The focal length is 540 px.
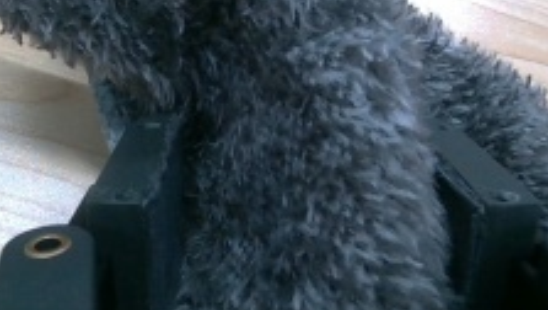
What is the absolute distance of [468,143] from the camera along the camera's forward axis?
88 mm

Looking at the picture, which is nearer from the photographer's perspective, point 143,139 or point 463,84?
point 143,139

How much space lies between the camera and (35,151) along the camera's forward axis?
0.364 feet

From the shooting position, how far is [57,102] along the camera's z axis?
0.118 m

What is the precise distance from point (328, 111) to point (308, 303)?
2.7cm

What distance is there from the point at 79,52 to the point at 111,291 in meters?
0.043

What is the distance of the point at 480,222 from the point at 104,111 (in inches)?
2.90

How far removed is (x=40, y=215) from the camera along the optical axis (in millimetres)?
105

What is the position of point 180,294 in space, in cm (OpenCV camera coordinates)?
(-1.4, 2.1, 8.3)

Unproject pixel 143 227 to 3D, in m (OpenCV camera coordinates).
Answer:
(-0.017, 0.009, 0.069)

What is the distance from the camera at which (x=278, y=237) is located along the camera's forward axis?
0.080 m

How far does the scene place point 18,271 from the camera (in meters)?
0.062

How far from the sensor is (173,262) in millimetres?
81

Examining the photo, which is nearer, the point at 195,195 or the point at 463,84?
the point at 195,195

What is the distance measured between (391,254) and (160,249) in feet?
0.104

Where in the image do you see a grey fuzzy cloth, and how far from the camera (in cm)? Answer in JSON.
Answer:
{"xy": [278, 75], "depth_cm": 8.5}

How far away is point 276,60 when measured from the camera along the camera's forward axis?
85mm

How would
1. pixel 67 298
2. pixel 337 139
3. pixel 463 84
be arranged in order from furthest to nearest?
pixel 463 84
pixel 337 139
pixel 67 298
